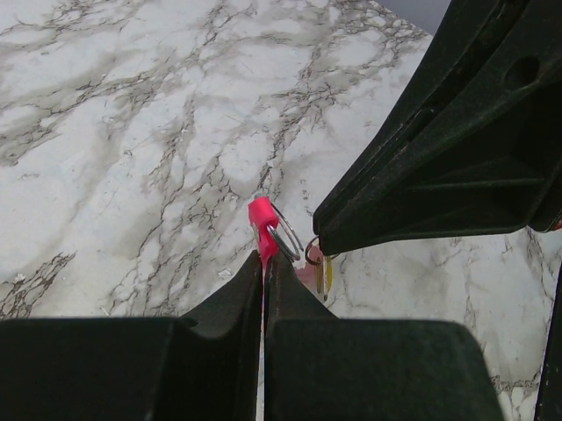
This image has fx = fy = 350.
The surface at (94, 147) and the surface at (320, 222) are 26.7 cm apart.
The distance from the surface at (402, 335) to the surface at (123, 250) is 27.8 cm.
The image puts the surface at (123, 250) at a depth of 27.2 cm.
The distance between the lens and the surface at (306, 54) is 43.9 cm.
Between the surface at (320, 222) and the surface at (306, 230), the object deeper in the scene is the surface at (306, 230).
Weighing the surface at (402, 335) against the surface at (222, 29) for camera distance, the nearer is the surface at (402, 335).
